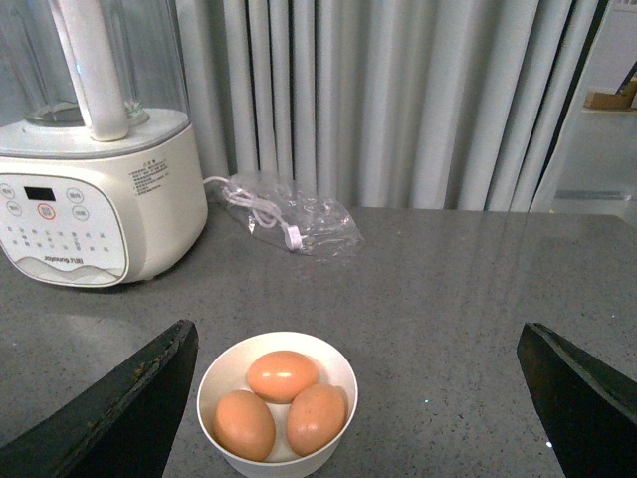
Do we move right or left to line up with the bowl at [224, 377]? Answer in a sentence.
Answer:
The bowl at [224, 377] is positioned to the gripper's left.
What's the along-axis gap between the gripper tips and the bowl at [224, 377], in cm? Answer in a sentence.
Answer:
The remaining forward travel before the fingers are even with the bowl at [224, 377] is 14.6 cm.
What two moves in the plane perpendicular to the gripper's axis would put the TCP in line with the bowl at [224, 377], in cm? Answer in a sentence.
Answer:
The sideways and vertical offset from the gripper's axis to the bowl at [224, 377] is 8.5 cm left and 18.4 cm down.
